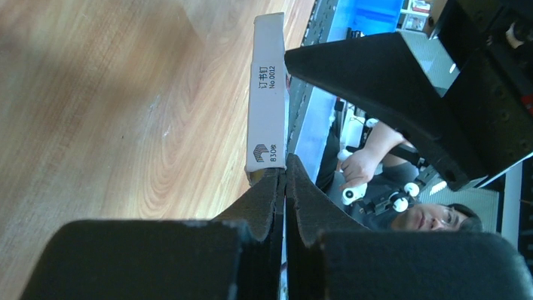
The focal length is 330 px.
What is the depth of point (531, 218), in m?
3.14
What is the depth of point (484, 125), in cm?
15.4
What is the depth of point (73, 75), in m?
0.10
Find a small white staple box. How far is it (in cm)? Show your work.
Location: (268, 115)
Edges: (250, 92), (288, 94)
Apparent size = sqrt((288 - 250)^2 + (94 - 92)^2) = 38 px
Actual size ≈ 1.6 cm
Distance from the camera = focal length * actual size / apparent size = 330 * 1.6 / 38 = 13.9 cm
